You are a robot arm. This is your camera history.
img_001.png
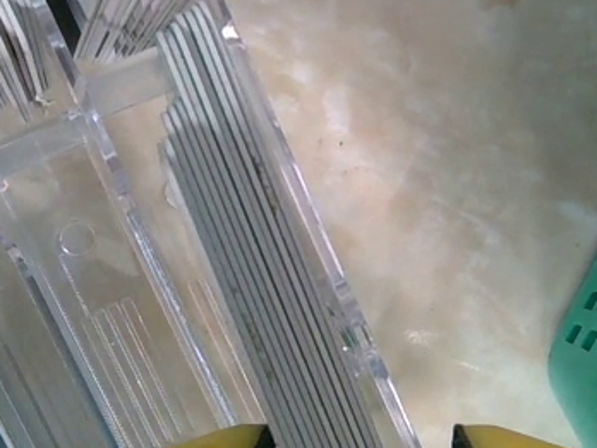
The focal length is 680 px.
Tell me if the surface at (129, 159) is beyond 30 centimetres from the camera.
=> no
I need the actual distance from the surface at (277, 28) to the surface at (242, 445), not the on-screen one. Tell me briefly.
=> Somewhere around 13.3 centimetres.
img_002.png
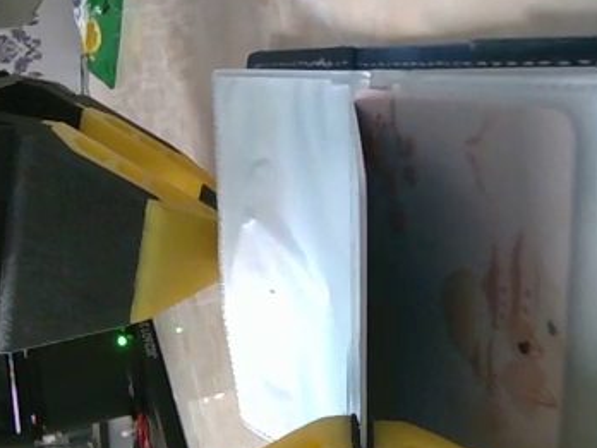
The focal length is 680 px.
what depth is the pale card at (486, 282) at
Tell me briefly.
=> Roughly 8.5 centimetres.
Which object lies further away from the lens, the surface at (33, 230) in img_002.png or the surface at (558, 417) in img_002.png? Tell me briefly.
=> The surface at (33, 230) in img_002.png is the farther one.
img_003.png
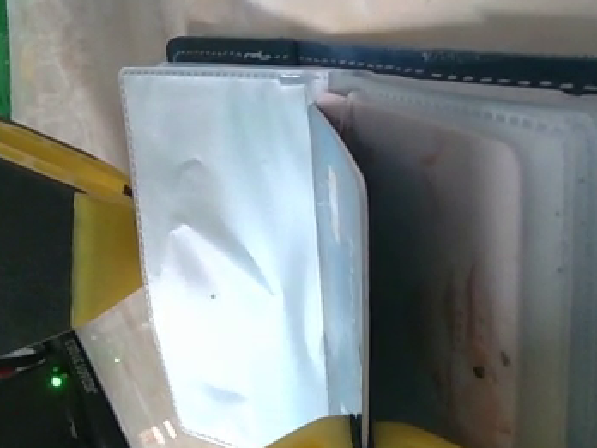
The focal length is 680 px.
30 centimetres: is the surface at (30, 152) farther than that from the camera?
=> no
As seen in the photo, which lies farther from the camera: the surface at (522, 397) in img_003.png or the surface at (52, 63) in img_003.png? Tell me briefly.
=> Farther: the surface at (52, 63) in img_003.png
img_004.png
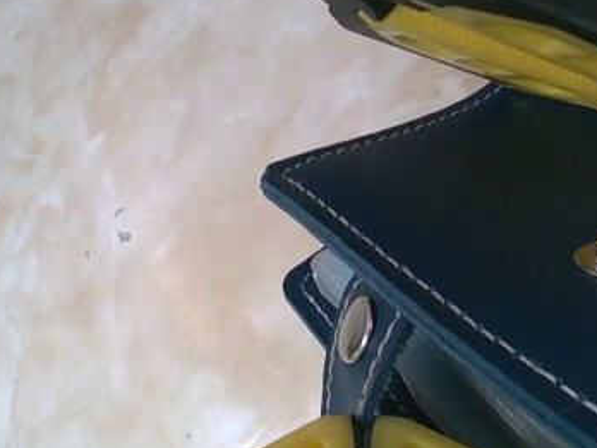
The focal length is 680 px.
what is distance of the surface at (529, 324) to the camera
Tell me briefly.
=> Roughly 7.7 centimetres.
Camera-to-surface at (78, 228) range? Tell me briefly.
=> The depth is 21.0 centimetres.
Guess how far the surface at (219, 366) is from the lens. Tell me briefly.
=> Depth: 16.0 centimetres.
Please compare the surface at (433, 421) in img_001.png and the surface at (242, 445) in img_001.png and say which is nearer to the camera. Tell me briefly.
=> Closer: the surface at (242, 445) in img_001.png
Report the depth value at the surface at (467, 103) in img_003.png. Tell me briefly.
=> Maybe 8.2 centimetres.
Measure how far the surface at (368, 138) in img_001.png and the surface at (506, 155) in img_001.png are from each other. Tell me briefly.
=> My estimate is 4.3 centimetres.
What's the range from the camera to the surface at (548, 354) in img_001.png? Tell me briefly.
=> About 20.3 centimetres from the camera.
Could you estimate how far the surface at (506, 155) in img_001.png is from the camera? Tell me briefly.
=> Approximately 19.8 centimetres.
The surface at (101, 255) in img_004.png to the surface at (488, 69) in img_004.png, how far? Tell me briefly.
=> Just about 12.8 centimetres.
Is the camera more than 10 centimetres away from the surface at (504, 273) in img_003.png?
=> no
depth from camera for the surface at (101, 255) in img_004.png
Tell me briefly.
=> Roughly 19.9 centimetres from the viewpoint.
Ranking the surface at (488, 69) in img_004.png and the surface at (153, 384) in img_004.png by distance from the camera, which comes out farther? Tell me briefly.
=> Probably the surface at (153, 384) in img_004.png.
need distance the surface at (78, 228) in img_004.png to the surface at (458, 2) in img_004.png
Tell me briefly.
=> Best guess: 16.5 centimetres.
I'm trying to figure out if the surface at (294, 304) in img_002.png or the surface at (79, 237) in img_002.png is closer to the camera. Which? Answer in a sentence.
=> It looks like the surface at (294, 304) in img_002.png is nearer.
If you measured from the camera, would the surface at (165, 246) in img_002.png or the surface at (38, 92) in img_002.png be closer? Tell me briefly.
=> Looks like the surface at (165, 246) in img_002.png.
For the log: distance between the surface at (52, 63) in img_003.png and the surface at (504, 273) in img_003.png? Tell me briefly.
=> I'd say 28.2 centimetres.
